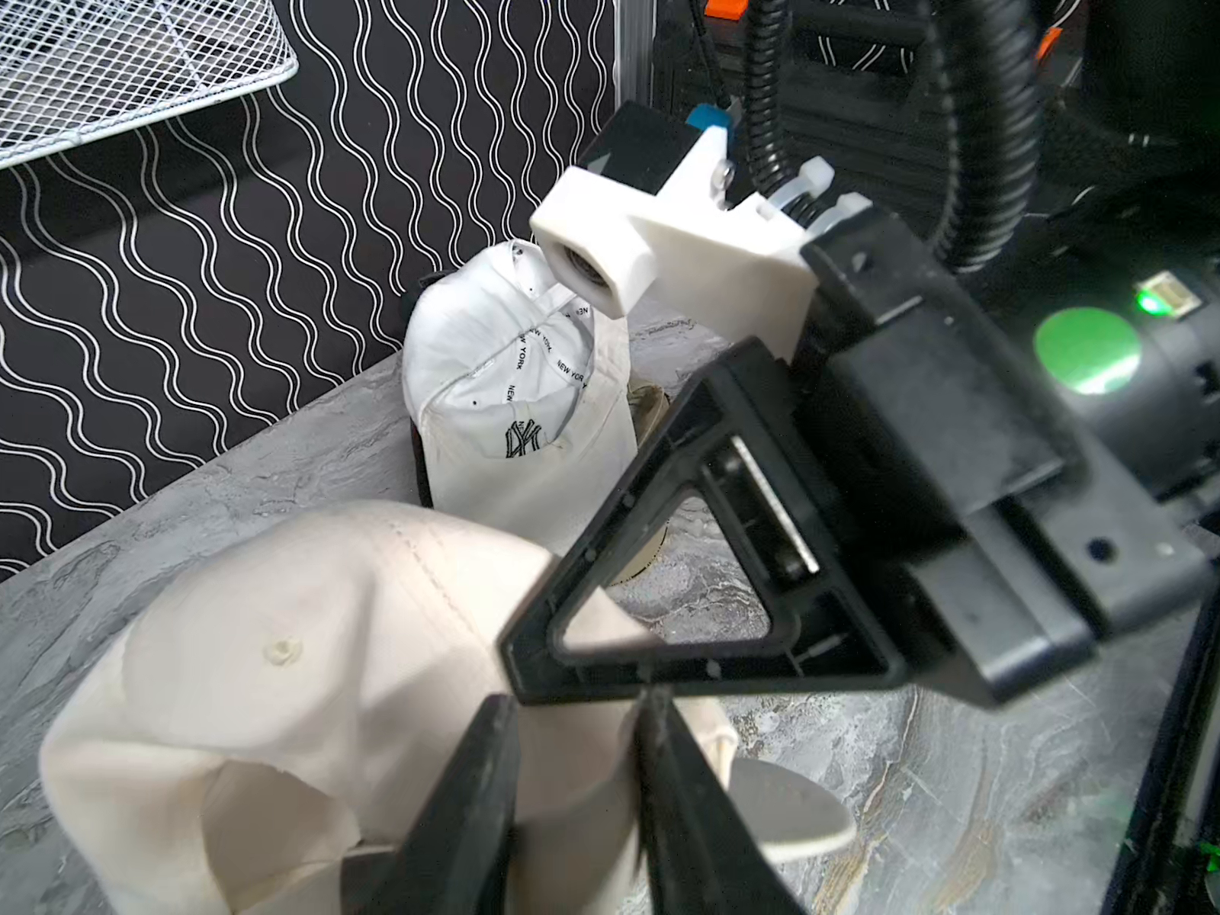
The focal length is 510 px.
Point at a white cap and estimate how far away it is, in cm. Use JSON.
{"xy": [518, 413], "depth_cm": 39.7}
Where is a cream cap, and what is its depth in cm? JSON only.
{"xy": [303, 674], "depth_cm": 12.4}
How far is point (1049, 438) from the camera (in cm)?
7.1
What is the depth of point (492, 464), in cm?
37.3
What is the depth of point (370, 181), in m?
0.523
